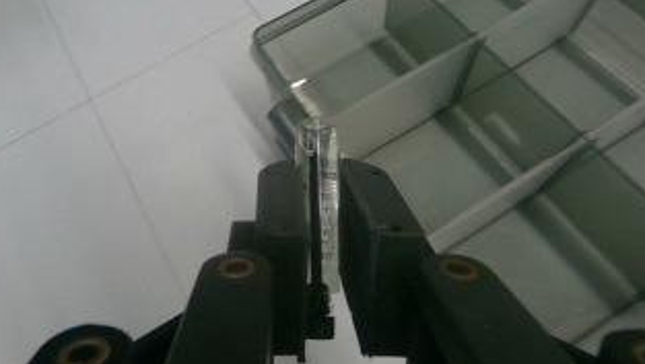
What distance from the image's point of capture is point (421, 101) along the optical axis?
17.4 centimetres

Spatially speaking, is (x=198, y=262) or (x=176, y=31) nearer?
(x=198, y=262)

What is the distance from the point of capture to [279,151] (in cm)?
19.0

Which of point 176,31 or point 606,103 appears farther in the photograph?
point 176,31

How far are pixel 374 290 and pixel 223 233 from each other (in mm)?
110

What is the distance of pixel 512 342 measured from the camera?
0.058 meters

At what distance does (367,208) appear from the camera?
85 millimetres

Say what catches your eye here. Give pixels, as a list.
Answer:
- small clear tube (320, 200)

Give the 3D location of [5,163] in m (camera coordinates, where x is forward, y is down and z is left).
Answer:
(0.193, -0.009, 0.148)

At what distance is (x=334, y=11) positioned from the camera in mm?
175

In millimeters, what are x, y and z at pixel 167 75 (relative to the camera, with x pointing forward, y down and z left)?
(210, -52, 75)

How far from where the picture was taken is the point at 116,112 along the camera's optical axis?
202 mm

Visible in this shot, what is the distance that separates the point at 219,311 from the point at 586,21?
0.215 meters

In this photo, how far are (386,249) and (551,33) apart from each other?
16.1 centimetres

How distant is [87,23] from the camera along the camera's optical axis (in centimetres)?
22.6

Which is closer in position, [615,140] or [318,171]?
[318,171]

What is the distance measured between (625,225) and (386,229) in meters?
0.110

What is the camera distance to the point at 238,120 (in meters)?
0.198
